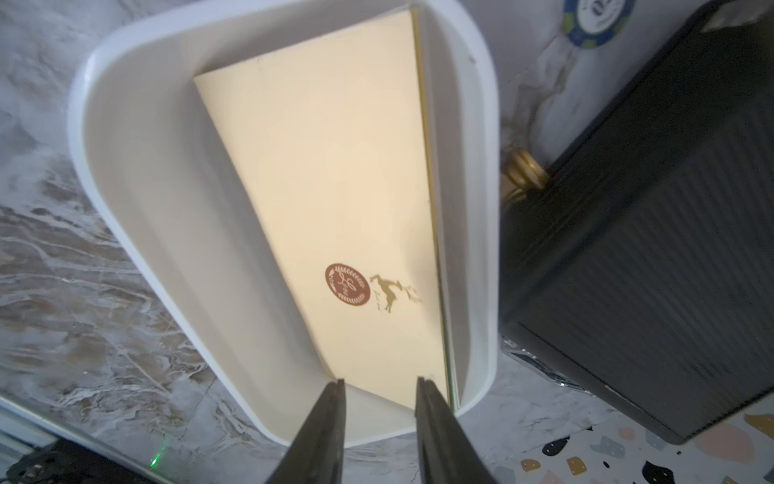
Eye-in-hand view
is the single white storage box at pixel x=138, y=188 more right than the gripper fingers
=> No.
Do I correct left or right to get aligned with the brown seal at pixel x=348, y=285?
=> Left.
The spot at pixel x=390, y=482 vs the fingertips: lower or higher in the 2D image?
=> Lower.
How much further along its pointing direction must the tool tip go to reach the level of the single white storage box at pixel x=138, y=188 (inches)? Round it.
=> 2 in.
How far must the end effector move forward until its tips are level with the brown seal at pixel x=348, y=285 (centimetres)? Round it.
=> 7 cm.
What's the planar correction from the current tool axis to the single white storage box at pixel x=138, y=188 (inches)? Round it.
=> Left by 4 in / up by 2 in.
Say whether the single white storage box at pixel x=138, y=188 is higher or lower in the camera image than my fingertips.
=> Higher.
